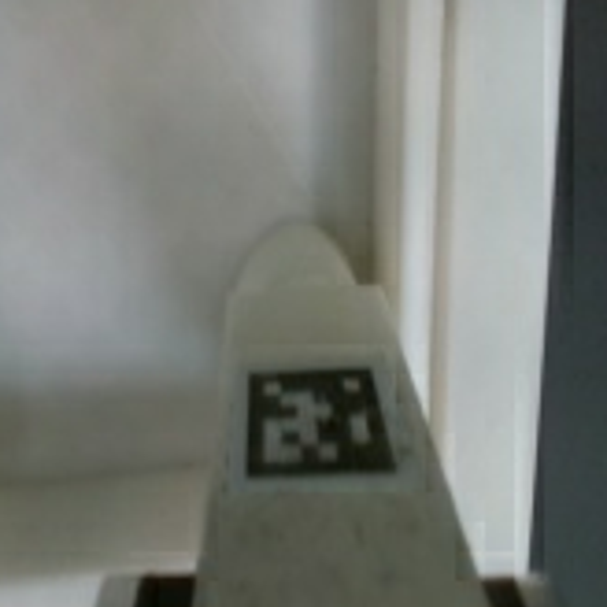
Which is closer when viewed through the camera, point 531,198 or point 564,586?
point 531,198

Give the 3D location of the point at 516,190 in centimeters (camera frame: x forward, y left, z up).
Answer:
(11.6, -4.1, 1.2)

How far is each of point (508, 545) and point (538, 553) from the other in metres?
0.04

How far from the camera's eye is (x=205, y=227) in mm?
139

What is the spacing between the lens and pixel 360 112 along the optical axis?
0.452 ft

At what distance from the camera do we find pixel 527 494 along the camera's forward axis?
0.13 metres

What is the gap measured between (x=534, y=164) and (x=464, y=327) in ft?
0.07

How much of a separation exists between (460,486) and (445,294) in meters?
0.03

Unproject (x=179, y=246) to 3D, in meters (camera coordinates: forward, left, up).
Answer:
(0.139, 0.030, 0.008)

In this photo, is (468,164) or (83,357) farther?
(83,357)

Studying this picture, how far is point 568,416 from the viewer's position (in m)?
0.16

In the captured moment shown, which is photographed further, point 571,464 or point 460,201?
point 571,464

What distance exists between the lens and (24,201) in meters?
0.13

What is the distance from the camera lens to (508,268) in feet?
0.39

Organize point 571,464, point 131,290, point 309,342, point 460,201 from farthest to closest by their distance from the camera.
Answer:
point 571,464 > point 131,290 > point 460,201 > point 309,342

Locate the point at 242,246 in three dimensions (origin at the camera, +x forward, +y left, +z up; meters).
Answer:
(0.141, 0.015, 0.008)

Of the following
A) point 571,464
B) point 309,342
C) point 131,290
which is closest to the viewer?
point 309,342

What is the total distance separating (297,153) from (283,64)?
12 millimetres

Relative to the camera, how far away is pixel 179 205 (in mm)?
137

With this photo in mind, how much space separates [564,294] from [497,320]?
0.04 m

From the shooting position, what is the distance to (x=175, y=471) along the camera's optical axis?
0.15m

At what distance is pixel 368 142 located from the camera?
0.14 meters
